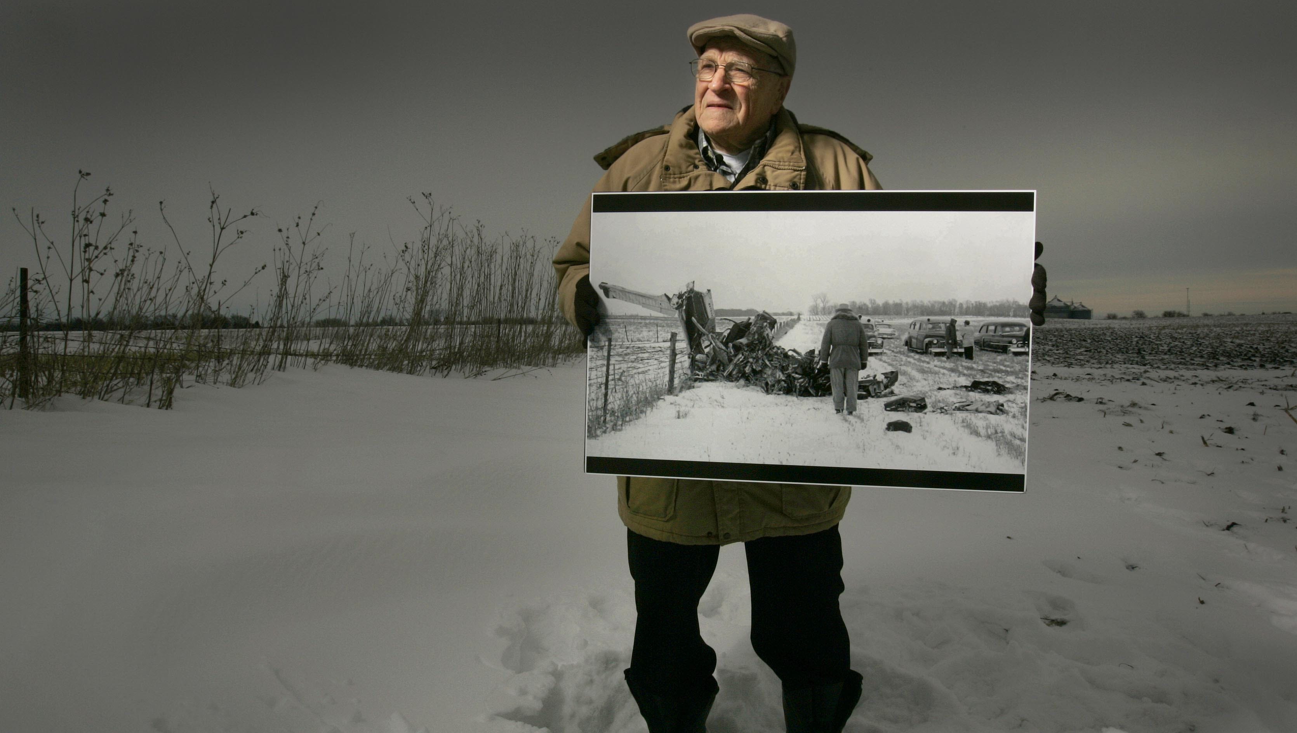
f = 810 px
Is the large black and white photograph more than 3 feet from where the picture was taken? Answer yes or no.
Yes
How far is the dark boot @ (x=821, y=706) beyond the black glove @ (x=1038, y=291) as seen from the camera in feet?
The additional distance from the camera to the dark boot @ (x=821, y=706), beyond the black glove @ (x=1038, y=291), is 0.8 feet.
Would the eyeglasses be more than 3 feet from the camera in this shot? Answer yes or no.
Yes
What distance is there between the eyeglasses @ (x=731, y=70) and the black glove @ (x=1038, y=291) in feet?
The estimated distance from the black glove @ (x=1038, y=291) to the eyeglasses @ (x=731, y=70) is 2.1 feet.
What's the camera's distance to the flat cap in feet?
The picture puts the flat cap at a depth of 4.6 feet.
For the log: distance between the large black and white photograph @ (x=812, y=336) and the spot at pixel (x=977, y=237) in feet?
The segment joining the large black and white photograph @ (x=812, y=336) and the spot at pixel (x=977, y=237) has a length of 1.0 feet.
